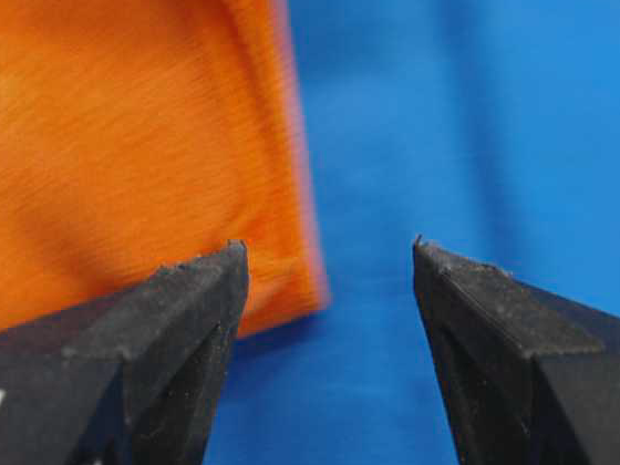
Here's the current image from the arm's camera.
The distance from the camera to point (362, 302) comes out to 20 cm.
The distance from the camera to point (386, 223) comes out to 21 cm.
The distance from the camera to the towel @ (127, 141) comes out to 20 cm.
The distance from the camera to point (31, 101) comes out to 20 cm.
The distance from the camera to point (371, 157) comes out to 21 cm.
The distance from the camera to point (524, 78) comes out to 22 cm.
